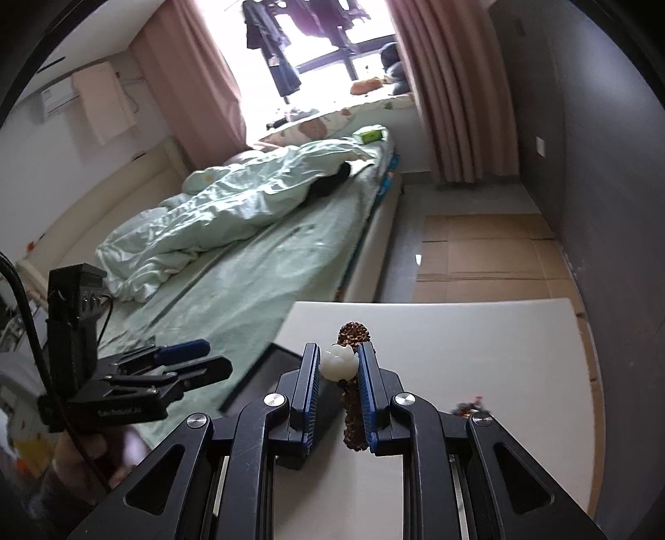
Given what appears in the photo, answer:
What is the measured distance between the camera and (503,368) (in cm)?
23.1

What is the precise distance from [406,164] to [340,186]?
1.013 metres

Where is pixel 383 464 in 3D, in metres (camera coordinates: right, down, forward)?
(0.048, 0.179, 0.210)

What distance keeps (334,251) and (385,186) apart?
63.0 centimetres

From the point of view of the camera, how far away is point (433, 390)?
0.251m

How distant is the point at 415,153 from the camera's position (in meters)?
1.464

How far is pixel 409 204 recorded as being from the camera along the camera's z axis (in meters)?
1.462

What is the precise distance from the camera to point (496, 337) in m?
0.262

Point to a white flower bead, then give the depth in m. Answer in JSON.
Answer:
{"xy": [341, 362], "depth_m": 0.101}

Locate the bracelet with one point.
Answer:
(353, 411)

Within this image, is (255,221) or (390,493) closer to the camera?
(390,493)

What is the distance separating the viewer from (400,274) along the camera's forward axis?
3.489ft

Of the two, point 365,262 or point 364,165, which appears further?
point 364,165

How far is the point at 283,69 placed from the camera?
1.499 m

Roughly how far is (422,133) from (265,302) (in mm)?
1486

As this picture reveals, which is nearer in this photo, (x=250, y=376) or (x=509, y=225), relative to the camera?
(x=250, y=376)

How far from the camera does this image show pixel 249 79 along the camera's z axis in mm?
1701

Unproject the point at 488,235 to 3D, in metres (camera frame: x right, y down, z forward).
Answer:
(0.714, -0.240, 1.036)

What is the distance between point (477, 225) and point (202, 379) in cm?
129.6
